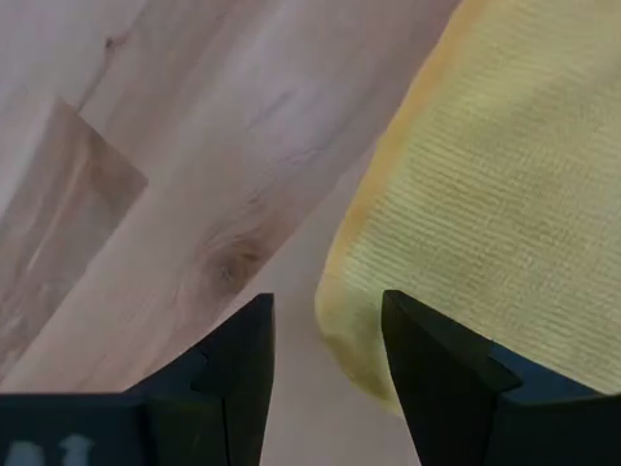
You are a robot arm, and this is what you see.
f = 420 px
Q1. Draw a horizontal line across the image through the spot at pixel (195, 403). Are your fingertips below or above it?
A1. Above.

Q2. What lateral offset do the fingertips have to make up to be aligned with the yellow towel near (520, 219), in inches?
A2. 2.0in right.

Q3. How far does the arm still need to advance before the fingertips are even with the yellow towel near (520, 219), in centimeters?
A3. 0.7cm.

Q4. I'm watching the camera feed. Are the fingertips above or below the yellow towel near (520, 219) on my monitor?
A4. Below.

